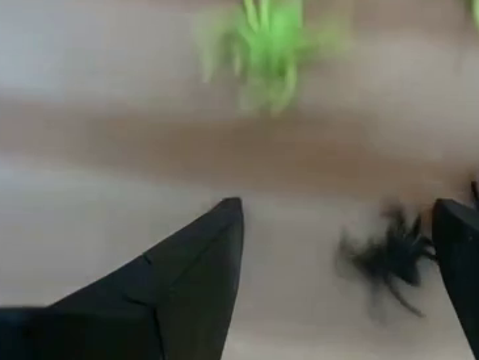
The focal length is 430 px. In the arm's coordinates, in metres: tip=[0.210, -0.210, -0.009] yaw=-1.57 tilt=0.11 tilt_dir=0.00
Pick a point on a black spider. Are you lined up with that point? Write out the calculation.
Black spider: pixel (387, 255)
Spot straight below the gripper: (344, 216)
Gap right in the picture ≈ 0.012 m
Gap up in the picture ≈ -0.012 m
Picture right, in the arm's axes = (cos(yaw), sin(yaw)) = (cos(-1.57), sin(-1.57)) = (0.001, -1.000)
Picture up, in the arm's axes = (-sin(yaw), cos(yaw)) = (1.000, 0.001)
Move = gap right · picture right + gap up · picture up = 0.012 · (0.001, -1.000) + (-0.012) · (1.000, 0.001) = (-0.012, -0.012) m
Target = tip + move = (0.210, -0.210) + (-0.012, -0.012) = (0.198, -0.222) m
Length of the move = √((-0.012)² + (-0.012)²) = 0.017 m
Lined up (within 0.02 m)? 0.017 < 0.02, so yes
